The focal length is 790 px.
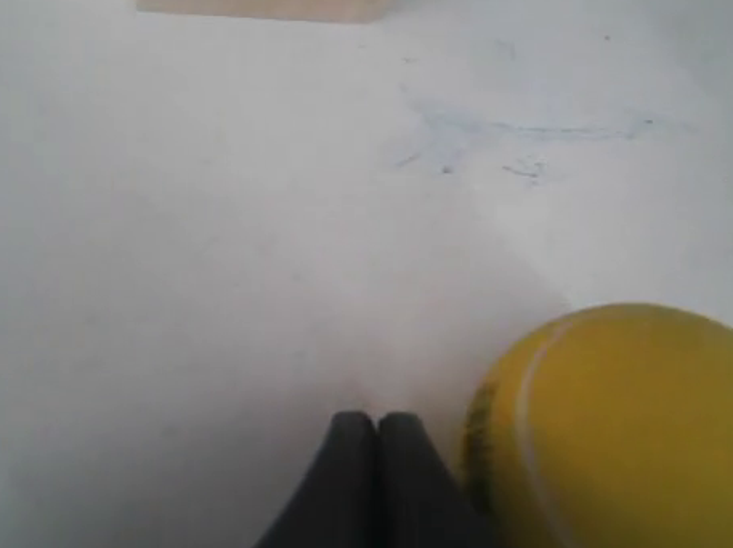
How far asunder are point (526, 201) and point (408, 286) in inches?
1.79

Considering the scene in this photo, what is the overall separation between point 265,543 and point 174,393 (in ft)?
0.204

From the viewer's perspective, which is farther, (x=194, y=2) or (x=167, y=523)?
(x=194, y=2)

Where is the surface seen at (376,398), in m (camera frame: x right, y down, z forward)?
(0.002, 0.024, 0.153)

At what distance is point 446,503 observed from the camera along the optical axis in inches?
3.50

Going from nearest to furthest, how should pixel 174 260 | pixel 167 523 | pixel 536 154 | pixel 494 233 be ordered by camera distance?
pixel 167 523 < pixel 174 260 < pixel 494 233 < pixel 536 154

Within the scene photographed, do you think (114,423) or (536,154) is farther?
(536,154)

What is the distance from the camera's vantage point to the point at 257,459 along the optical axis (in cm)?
13.9

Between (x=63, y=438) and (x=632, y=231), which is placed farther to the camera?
(x=632, y=231)

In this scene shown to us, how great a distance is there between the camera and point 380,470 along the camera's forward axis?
3.89 inches

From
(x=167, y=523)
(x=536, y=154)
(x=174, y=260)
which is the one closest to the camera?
(x=167, y=523)

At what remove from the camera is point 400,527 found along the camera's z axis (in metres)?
0.085

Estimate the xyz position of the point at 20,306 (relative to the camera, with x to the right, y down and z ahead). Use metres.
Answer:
(-0.059, 0.006, 0.135)

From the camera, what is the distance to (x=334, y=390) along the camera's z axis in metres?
0.151

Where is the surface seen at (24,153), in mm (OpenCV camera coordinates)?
(-64, -23, 148)

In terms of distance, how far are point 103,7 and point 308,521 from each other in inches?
5.06

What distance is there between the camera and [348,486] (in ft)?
0.304

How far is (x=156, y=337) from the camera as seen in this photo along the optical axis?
14.2 cm

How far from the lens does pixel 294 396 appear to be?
0.147 meters

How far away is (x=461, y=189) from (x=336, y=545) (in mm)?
119

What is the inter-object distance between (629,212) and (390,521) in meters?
0.146

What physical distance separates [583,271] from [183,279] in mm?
97

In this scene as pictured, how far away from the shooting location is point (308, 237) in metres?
0.164
